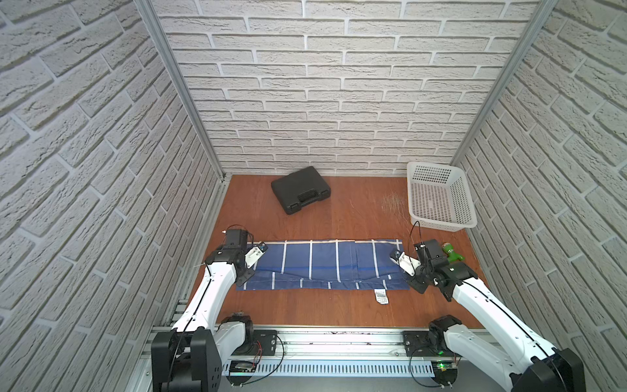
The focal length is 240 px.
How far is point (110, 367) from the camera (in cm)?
62.3
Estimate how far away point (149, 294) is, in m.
0.758
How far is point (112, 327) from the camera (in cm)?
62.7
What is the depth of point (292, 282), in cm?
88.2
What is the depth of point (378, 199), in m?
1.139
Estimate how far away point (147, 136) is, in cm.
73.5
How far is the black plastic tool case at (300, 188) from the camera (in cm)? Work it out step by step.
Edges: (277, 199), (324, 178)
Physical size ≈ 24.8 cm
Apparent size = sqrt((324 - 277)^2 + (199 - 178)^2) = 51 px
Depth = focal length * physical size / apparent size = 240 * 24.8 / 51 = 116.7 cm
